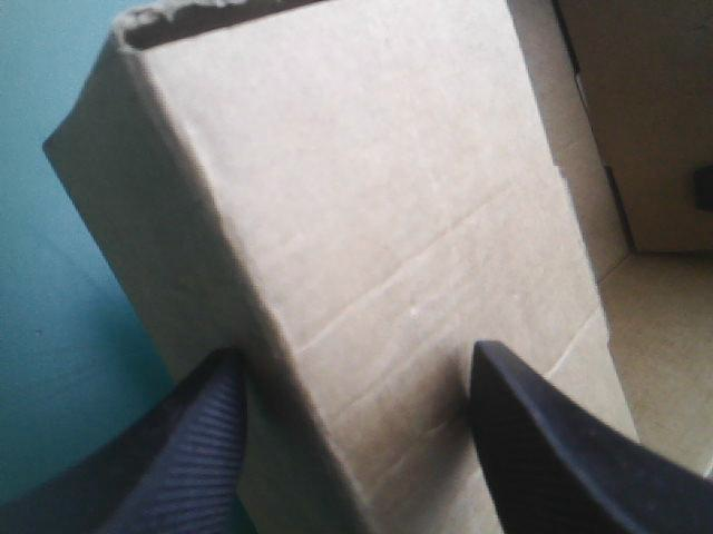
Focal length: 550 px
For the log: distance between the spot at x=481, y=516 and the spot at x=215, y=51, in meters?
~0.121 m
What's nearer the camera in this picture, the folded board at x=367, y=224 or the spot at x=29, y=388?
the folded board at x=367, y=224
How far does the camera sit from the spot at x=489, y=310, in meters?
~0.144 m
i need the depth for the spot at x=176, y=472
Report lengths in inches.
~3.1 in
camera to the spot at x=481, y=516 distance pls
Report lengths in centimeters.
~13.5 cm
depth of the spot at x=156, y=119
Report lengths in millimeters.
~92 mm
